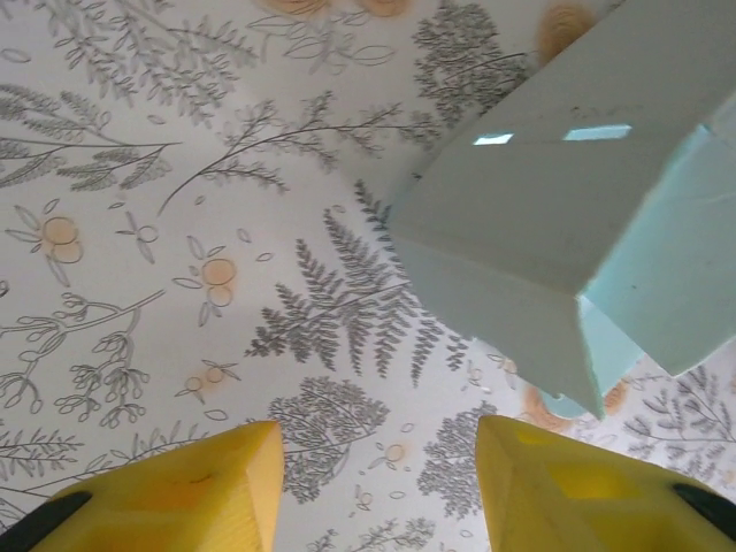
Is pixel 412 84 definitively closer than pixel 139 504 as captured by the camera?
No

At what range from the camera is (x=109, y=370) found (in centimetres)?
17.4

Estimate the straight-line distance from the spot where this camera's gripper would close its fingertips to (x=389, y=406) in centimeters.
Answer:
12.8

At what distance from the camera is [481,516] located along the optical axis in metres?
0.244

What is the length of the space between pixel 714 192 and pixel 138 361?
0.636 feet

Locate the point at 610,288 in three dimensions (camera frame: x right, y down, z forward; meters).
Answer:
(0.054, 0.003, 0.101)

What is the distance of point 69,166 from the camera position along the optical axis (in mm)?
164

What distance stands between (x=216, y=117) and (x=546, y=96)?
0.133m

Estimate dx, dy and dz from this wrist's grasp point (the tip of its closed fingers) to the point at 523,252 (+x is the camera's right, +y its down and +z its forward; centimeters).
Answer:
(3.8, -4.1, 2.4)

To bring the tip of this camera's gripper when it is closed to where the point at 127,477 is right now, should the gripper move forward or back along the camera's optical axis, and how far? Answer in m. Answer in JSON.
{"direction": "back", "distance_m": 0.025}

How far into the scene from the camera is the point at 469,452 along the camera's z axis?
23.7 cm

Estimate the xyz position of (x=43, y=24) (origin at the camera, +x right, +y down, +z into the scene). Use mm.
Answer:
(-116, -89, 157)

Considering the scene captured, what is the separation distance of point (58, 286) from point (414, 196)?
0.146m

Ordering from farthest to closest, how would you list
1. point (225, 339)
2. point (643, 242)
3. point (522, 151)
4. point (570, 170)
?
point (225, 339) > point (522, 151) > point (570, 170) > point (643, 242)

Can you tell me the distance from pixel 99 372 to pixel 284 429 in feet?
0.259

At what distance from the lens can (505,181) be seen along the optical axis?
0.147 meters

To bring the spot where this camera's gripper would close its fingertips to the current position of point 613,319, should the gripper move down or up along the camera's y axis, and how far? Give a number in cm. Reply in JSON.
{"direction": "up", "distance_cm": 2.4}

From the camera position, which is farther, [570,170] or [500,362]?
[500,362]

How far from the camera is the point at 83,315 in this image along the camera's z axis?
0.169 metres

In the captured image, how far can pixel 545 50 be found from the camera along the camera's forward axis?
230 mm

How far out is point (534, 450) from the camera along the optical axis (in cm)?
7.4

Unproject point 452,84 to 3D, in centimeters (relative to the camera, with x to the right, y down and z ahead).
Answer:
(3.9, -9.2, 21.4)

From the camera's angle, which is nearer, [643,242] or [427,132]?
[643,242]

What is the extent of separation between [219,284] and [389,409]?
0.100m

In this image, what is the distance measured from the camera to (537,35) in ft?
0.747

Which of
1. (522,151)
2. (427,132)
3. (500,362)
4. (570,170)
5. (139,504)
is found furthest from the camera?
(500,362)

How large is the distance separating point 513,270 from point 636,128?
1.90 inches
